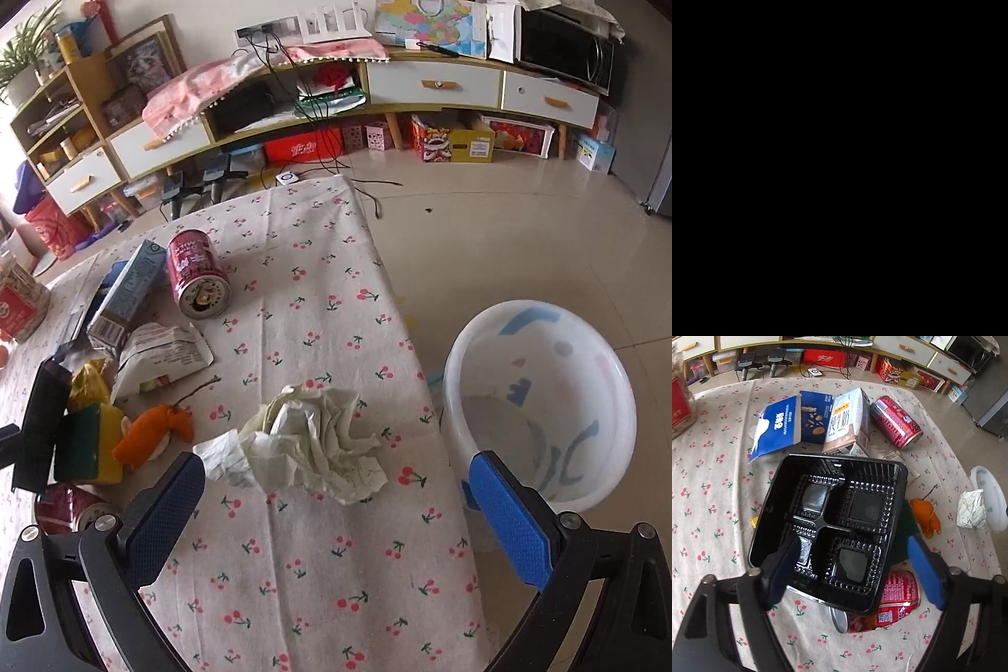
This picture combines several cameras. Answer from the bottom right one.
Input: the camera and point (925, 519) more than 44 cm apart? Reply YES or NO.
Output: NO
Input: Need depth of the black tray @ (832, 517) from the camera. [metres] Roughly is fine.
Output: ~0.15 m
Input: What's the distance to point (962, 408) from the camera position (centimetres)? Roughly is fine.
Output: ~117 cm
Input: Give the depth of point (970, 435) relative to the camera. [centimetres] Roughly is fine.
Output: ~100 cm
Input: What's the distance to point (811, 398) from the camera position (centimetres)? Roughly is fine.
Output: ~22 cm
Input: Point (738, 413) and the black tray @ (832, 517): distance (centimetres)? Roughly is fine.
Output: ~22 cm
